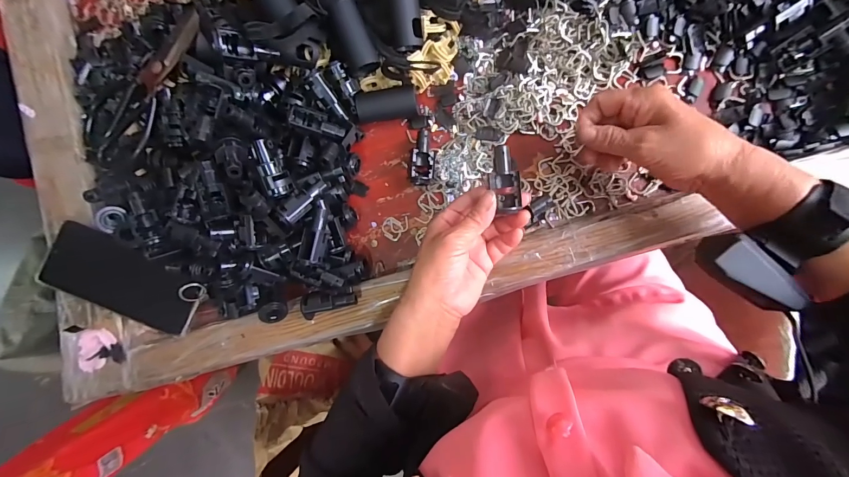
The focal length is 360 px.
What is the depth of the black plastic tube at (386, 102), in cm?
36.9
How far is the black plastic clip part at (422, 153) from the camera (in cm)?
36.4
